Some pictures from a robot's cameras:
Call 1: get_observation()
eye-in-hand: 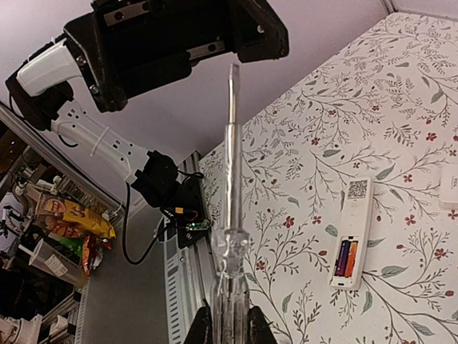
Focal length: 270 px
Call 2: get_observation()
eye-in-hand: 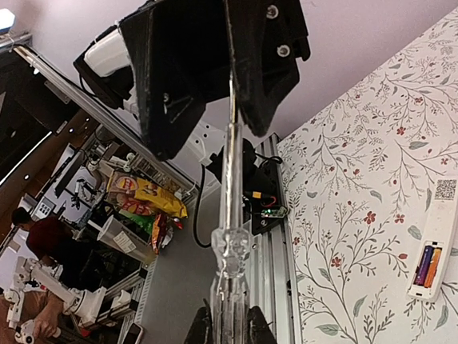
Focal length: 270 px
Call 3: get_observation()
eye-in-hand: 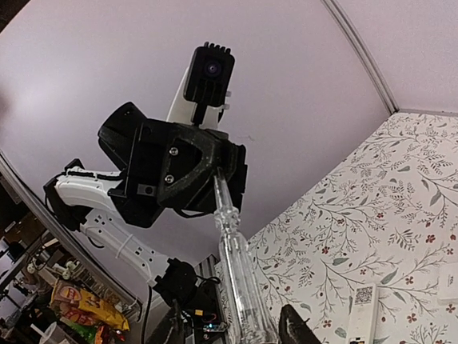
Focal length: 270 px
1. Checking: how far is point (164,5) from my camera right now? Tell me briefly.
602 millimeters from the camera.
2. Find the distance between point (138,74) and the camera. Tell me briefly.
634 millimeters or so.
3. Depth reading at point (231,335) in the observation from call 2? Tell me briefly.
Roughly 72 millimeters.
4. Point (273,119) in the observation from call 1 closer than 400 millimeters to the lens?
no
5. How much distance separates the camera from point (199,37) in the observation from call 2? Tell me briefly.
About 135 millimeters from the camera.
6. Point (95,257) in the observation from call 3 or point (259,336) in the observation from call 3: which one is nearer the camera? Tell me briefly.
Point (259,336) in the observation from call 3 is closer to the camera.
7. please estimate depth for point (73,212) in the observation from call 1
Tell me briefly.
About 707 millimeters from the camera.
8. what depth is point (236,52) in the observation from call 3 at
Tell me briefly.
About 661 millimeters.
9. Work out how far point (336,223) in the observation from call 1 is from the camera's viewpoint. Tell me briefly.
Point (336,223) in the observation from call 1 sits about 341 millimeters away.
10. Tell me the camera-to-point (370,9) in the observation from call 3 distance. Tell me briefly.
It's 562 millimeters away.
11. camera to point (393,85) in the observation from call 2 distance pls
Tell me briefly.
The depth is 462 millimeters.
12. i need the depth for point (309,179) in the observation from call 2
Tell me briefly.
498 millimeters or so.
